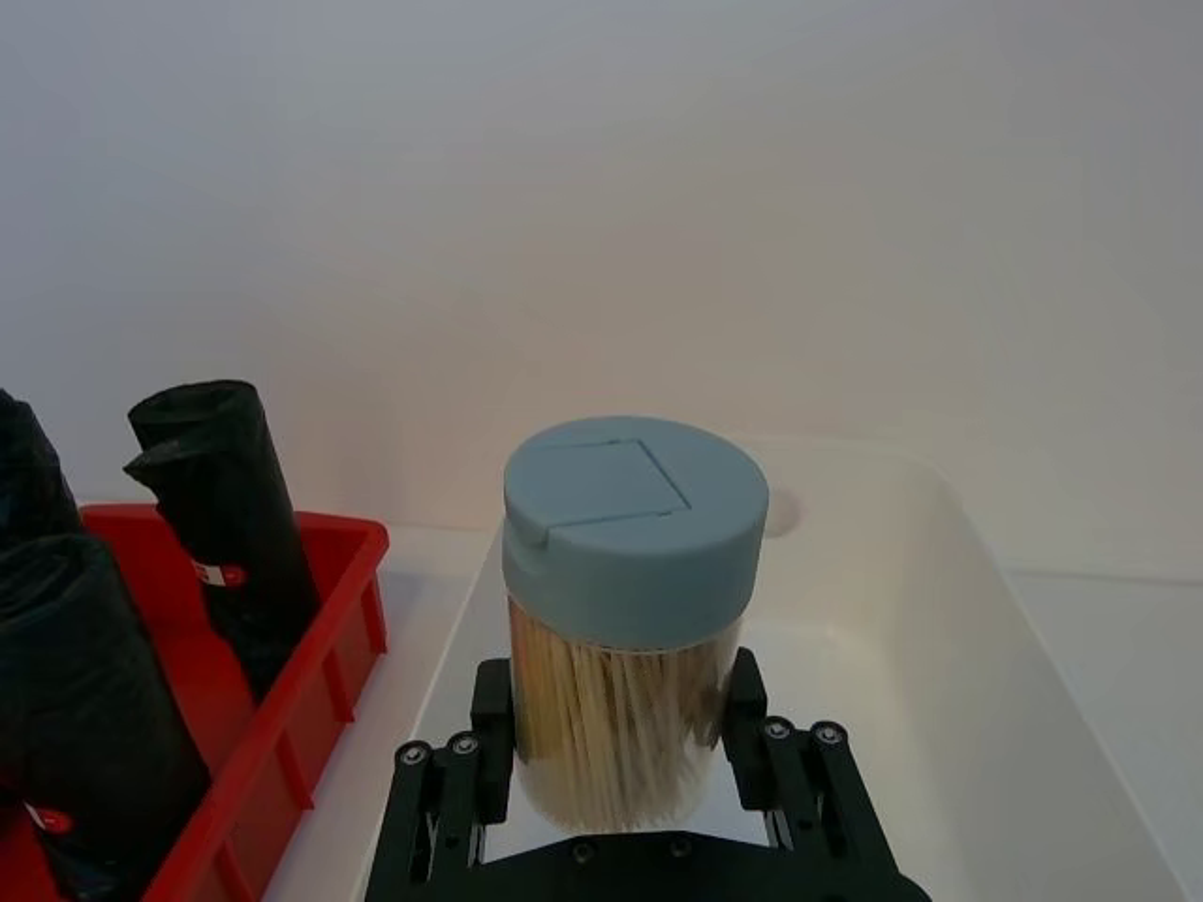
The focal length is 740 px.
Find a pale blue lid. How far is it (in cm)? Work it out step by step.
Position in the image: (632, 512)
Edges: (503, 525), (761, 540)
Size in pixels = √((761 - 503)² + (540 - 525)²) = 258 px
True size ≈ 4.2 cm
Distance = focal length × true size / size in pixels = 740 × 4.2 / 258 = 12.0 cm
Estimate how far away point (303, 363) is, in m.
0.453
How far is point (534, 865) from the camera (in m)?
0.109
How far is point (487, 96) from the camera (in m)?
0.360
